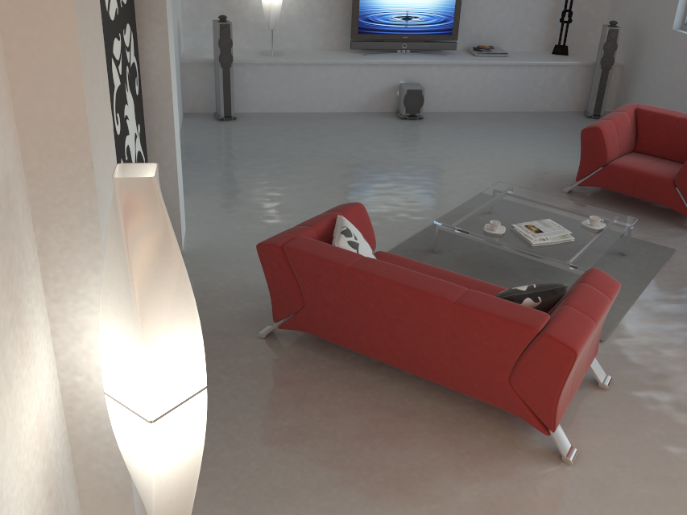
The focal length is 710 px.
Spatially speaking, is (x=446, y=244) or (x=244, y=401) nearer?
(x=244, y=401)

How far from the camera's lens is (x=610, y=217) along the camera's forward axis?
5.49 meters

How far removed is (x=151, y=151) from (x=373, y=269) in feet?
7.02

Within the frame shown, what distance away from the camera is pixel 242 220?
5881mm

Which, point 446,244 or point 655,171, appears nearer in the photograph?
point 446,244

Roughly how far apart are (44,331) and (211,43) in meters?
7.19

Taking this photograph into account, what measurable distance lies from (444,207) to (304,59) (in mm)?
3212

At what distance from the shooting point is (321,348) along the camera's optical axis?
4.30m

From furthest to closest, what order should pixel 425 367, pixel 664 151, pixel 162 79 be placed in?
pixel 664 151 → pixel 162 79 → pixel 425 367

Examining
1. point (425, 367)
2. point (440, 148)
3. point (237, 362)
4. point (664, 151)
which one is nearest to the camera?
point (425, 367)

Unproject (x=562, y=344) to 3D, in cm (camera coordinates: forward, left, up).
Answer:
(317, -97, -38)

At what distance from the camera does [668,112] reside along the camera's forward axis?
661 centimetres

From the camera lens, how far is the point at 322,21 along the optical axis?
8874 millimetres

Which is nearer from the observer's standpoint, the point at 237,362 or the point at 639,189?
the point at 237,362

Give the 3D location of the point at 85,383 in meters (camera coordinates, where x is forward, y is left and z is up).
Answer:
(2.46, 0.89, -0.43)

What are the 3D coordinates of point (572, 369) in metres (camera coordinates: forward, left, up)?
(3.24, -1.03, -0.50)

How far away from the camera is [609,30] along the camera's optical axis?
8.50m

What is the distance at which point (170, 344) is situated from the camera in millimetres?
2061

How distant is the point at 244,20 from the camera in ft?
28.7

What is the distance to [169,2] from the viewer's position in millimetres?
4758

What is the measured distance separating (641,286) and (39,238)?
4.26m

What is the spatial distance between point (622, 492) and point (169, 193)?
347 cm

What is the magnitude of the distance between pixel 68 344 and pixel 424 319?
1766 millimetres
